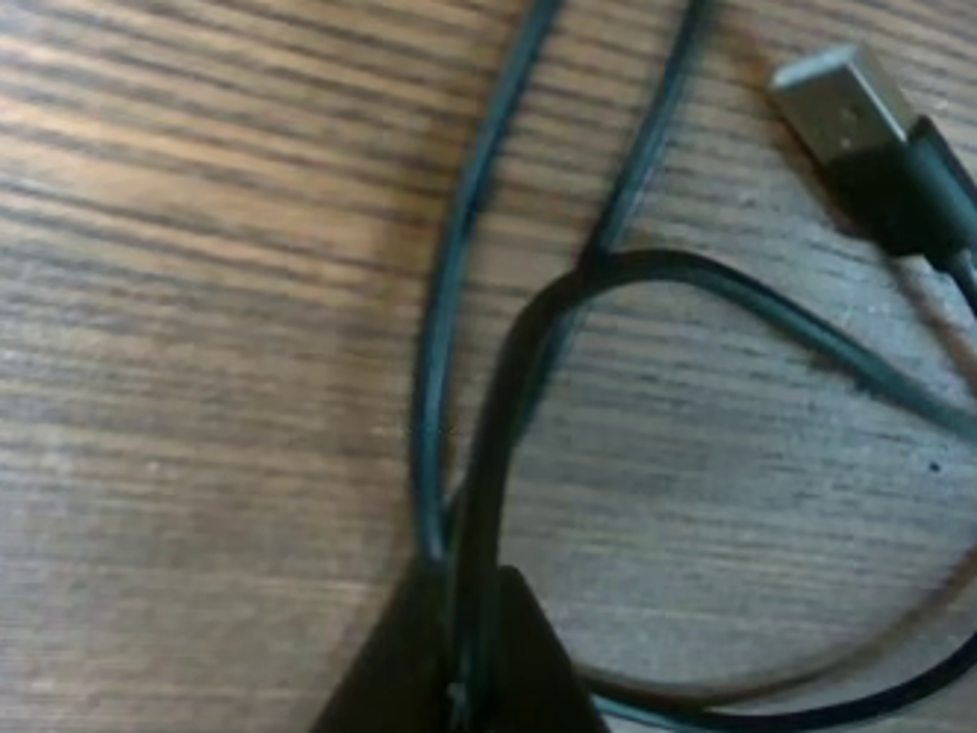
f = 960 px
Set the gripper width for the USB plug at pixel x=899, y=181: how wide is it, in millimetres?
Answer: 14
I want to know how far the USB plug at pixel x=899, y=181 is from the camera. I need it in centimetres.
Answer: 11.5
